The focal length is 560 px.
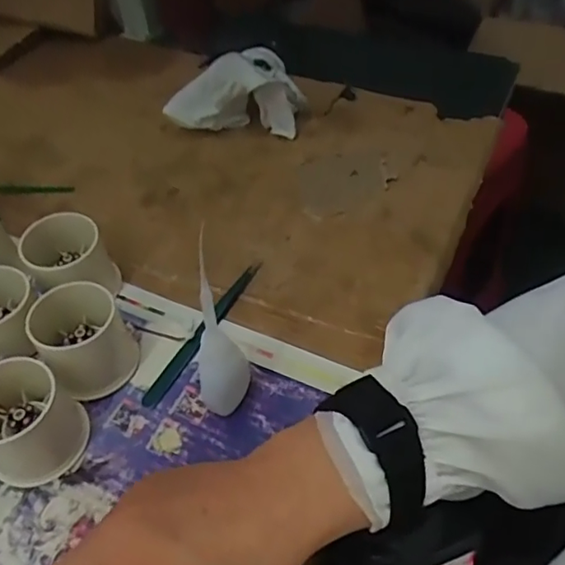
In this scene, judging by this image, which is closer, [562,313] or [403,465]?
[403,465]

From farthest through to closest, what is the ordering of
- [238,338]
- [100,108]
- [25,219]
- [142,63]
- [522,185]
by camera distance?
1. [522,185]
2. [142,63]
3. [100,108]
4. [25,219]
5. [238,338]

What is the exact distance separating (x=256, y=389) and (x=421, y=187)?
222mm

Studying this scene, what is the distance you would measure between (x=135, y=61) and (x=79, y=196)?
233 mm

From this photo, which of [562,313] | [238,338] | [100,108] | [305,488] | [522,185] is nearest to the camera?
[305,488]

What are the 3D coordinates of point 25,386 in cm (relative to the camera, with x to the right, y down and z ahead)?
(-15.2, 6.2, 32.9)

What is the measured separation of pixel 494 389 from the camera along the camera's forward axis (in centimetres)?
26.9

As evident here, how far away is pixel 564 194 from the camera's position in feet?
3.674

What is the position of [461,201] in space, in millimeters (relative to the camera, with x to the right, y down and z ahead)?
(142, -64, 442)

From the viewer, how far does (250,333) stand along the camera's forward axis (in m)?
0.366

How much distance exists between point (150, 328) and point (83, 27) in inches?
15.89

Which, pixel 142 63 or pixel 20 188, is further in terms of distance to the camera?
pixel 142 63

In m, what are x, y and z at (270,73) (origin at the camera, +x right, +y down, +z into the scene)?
(-0.011, -0.189, 0.505)

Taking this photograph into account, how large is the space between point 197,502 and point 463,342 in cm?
15.0

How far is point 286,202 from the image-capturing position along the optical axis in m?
0.443

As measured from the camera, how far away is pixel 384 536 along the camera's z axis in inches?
10.00

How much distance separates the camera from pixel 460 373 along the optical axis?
0.895 feet

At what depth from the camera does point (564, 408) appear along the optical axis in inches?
10.57

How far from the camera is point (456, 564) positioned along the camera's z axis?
0.269 meters

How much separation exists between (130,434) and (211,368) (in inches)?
2.87

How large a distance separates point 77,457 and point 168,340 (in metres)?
0.089

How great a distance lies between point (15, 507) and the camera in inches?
11.92

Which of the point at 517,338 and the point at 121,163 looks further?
the point at 121,163
